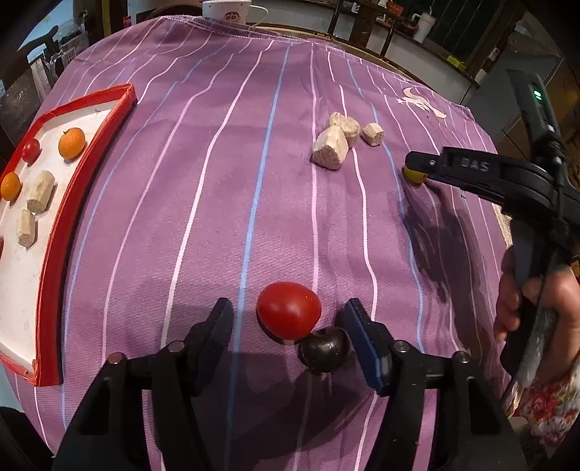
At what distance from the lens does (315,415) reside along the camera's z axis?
10.2cm

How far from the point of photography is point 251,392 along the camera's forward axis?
0.103 meters

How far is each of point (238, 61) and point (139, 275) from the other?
32.7 centimetres

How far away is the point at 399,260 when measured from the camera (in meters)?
0.156

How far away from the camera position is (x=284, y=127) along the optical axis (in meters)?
0.191

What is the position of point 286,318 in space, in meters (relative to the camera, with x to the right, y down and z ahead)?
(-0.001, 0.036, 0.105)

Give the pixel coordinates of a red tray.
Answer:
(54, 232)

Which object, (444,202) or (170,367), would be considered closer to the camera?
(170,367)

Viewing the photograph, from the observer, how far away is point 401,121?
25.3 cm

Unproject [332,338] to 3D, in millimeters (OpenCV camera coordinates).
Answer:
(23, 50, 109)

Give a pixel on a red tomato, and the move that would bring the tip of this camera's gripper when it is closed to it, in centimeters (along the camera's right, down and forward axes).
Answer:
(289,310), offset (0.1, -0.2, -2.5)

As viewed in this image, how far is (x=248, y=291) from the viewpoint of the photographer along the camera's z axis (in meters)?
0.127

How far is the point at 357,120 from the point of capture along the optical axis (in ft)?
0.733

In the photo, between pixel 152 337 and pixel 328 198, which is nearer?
pixel 152 337

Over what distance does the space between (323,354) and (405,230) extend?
12.5cm

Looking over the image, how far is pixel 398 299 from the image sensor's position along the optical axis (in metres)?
0.142

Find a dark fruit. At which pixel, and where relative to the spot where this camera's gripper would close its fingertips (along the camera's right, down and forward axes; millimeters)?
(324, 348), offset (19, 19, -25)

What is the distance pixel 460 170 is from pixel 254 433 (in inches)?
7.89

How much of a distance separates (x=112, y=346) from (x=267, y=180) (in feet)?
0.523
